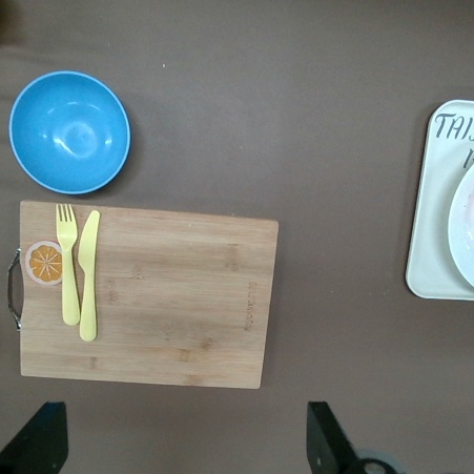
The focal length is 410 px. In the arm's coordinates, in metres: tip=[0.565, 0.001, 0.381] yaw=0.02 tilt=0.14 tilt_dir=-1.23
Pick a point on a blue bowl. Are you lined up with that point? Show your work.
Blue bowl: pixel (68, 123)
Where the gripper would land: (192, 242)
Gap right in the image ≈ -0.146 m
Gap up in the image ≈ 0.152 m
Image right, in the arm's axes = (cos(yaw), sin(yaw)) = (cos(0.02), sin(0.02)) = (1.000, 0.020)
Image up, in the arm's axes = (-sin(yaw), cos(yaw)) = (-0.020, 1.000)
Move = gap right × image right + gap up × image up = -0.146 × (1.000, 0.020) + 0.152 × (-0.020, 1.000) = (-0.149, 0.149) m
Target = tip + move = (0.565, 0.001) + (-0.149, 0.149) = (0.416, 0.150) m
Distance to move = √((-0.149)² + 0.149²) = 0.211 m
Lined up (within 0.02 m)? 0.211 ≥ 0.02, so no
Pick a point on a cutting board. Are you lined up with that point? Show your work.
Cutting board: pixel (185, 279)
Where the gripper would land: (192, 242)
Gap right in the image ≈ -0.012 m
Gap up in the image ≈ -0.048 m
Image right, in the arm's axes = (cos(yaw), sin(yaw)) = (cos(0.02), sin(0.02)) = (1.000, 0.020)
Image up, in the arm's axes = (-sin(yaw), cos(yaw)) = (-0.020, 1.000)
Move = gap right × image right + gap up × image up = -0.012 × (1.000, 0.020) + (-0.048) × (-0.020, 1.000) = (-0.011, -0.048) m
Target = tip + move = (0.565, 0.001) + (-0.011, -0.048) = (0.554, -0.047) m
Distance to move = √((-0.011)² + (-0.048)²) = 0.049 m
Lined up (within 0.02 m)? 0.049 ≥ 0.02, so no
